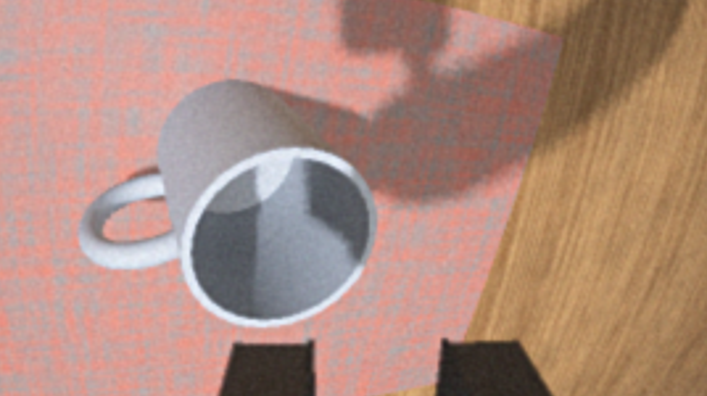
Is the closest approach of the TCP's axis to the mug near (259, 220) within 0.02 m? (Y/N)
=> N.
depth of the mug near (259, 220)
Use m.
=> 0.250 m.
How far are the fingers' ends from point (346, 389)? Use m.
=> 0.281 m.
